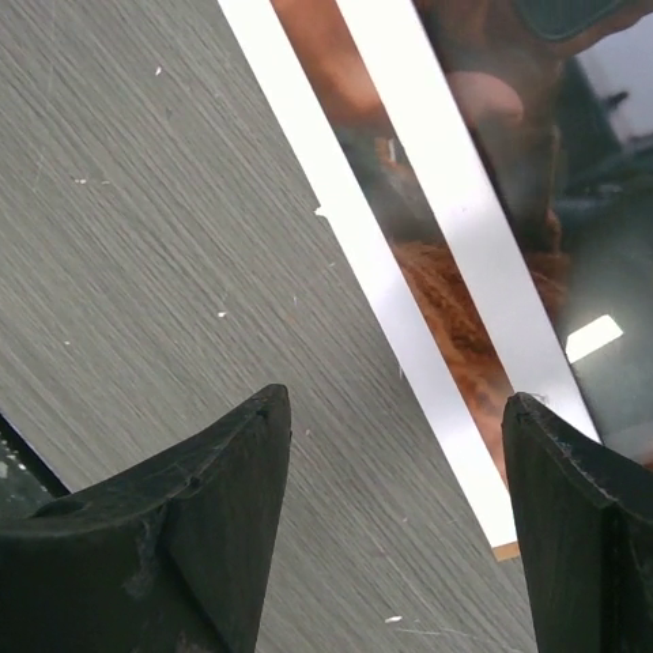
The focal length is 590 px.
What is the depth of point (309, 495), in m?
0.260
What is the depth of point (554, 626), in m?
0.099
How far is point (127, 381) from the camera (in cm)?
26.0
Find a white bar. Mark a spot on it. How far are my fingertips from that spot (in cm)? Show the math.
Where the fingertips would meet: pixel (394, 405), depth ≈ 14.9 cm
White bar: pixel (395, 26), depth ≈ 17.5 cm
Ahead = object depth - fingertip depth = 17.5 - 14.9 = 2.6 cm
Right of the fingertips ≈ 0.0 cm
Down from the fingertips ≈ -11.0 cm
Distance = sqrt(ahead^2 + right^2 + down^2) = sqrt(2.6^2 + 0.0^2 + (-11.0)^2) = 11.3 cm
